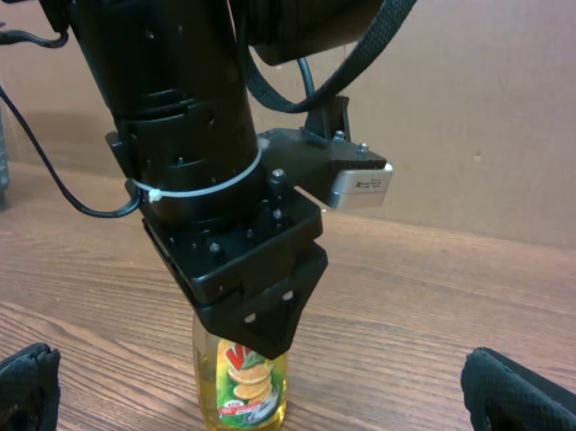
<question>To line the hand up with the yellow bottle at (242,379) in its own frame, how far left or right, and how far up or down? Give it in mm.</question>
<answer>In the end effector's frame, pointing the fingers straight at the yellow bottle at (242,379) calls for a shift of 19 millimetres left and 121 millimetres down.</answer>
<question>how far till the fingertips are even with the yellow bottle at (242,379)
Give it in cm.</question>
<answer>To be level with the yellow bottle at (242,379), the gripper must still advance 11 centimetres.</answer>
